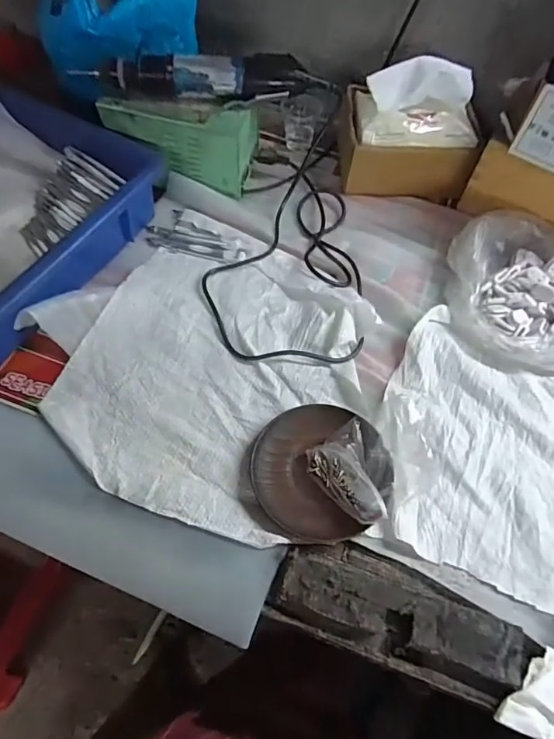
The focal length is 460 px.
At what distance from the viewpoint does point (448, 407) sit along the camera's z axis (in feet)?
1.42

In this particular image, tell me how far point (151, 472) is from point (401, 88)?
48.5cm

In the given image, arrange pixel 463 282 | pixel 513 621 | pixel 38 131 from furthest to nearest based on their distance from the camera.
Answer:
pixel 38 131, pixel 463 282, pixel 513 621

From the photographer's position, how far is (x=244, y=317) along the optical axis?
47.0 centimetres

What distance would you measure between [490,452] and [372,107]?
0.40 meters

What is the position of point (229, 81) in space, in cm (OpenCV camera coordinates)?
(-4.9, -29.4, 46.9)

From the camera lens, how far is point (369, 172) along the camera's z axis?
539 mm

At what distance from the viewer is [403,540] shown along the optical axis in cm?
36.7

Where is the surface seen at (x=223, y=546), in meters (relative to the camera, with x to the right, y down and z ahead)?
(-0.042, 0.141, 0.367)

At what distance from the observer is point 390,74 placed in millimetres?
510

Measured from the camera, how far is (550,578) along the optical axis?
366 millimetres

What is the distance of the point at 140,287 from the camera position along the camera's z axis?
477mm

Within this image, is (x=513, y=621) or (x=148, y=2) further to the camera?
(x=148, y=2)

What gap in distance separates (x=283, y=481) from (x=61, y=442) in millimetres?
196

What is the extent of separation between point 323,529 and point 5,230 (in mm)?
456

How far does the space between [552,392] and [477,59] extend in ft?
1.33

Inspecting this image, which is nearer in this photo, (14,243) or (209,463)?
(209,463)

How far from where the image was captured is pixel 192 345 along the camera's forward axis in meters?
0.46

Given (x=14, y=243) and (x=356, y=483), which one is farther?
(x=14, y=243)

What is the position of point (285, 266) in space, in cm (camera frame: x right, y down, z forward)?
(1.0, -11.3, 50.5)

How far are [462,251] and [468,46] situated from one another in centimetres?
26.3

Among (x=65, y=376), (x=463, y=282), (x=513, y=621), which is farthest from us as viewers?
(x=463, y=282)

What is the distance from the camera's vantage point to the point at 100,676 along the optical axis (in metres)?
0.85
